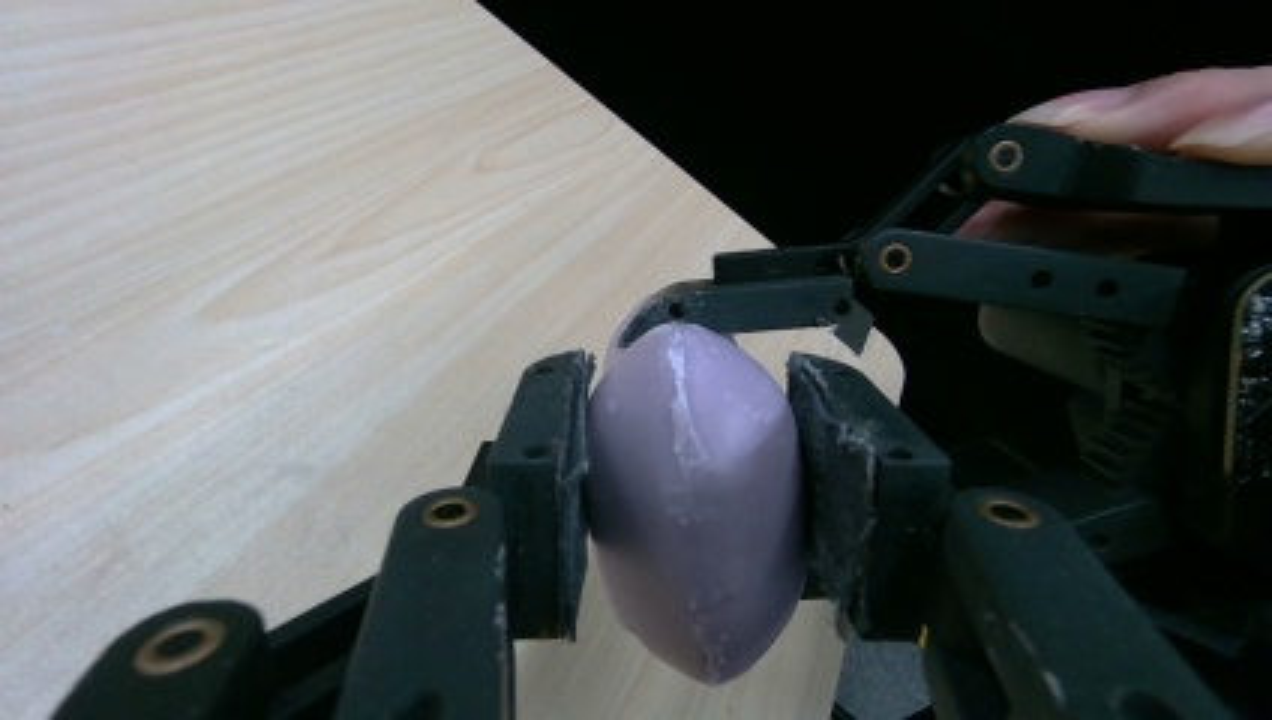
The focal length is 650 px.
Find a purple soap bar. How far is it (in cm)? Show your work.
Pixel: (691, 511)
Opposite edges: (686, 324), (705, 683)
Size in the image = sqrt((705 - 686)^2 + (683 - 324)^2) = 360 px
Physical size: about 4.8 cm
Depth = focal length * physical size / size in the image = 650 * 4.8 / 360 = 8.7 cm
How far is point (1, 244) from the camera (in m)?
0.194
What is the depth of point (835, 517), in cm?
8.3
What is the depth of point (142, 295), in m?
0.204
